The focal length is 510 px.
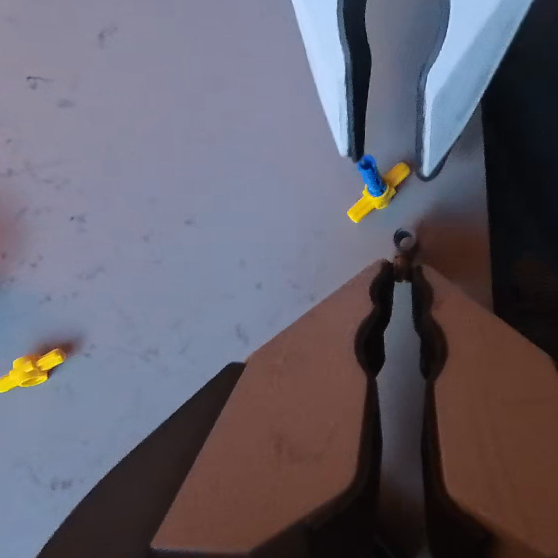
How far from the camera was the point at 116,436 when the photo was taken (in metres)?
0.17

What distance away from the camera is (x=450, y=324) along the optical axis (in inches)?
3.92

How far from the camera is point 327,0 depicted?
0.13m

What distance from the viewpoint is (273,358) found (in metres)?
0.10

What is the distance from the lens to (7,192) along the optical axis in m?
0.21

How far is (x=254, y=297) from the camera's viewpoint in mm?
168
